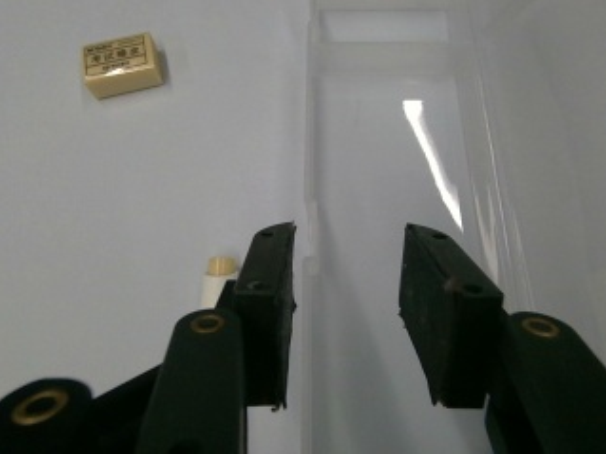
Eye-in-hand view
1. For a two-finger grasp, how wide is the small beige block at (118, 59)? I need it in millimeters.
Just about 23 mm.
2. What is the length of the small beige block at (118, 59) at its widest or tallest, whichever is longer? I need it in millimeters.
Around 33 mm long.
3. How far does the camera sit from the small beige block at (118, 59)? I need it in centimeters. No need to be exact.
It's about 19 cm away.
